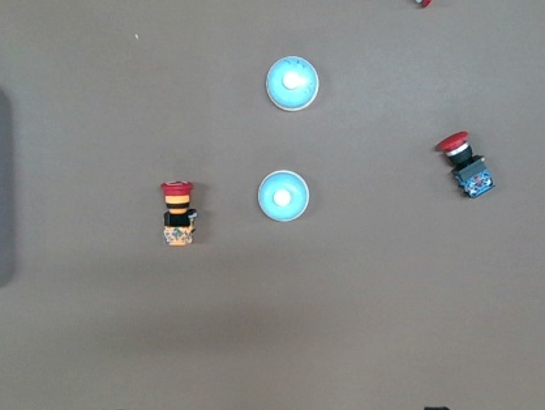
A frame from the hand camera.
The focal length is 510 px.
1. Estimate the camera's range to the point at x=123, y=297.
About 677 millimeters.
2. What's the z-distance of the point at x=380, y=156 from the camera?
636 millimeters, roughly.
3. Give me the range from the camera to the point at x=466, y=89.
It's roughly 620 millimeters from the lens.
4. depth from camera for the point at x=12, y=346
It's roughly 694 millimeters from the lens.
5. Along the viewing direction, how far away is the point at x=407, y=17?
Its depth is about 618 millimeters.
6. Find the distance between the point at x=307, y=367 and the camera.
Around 667 millimeters.
7. What's the depth to the point at x=257, y=73?
It's about 638 millimeters away.
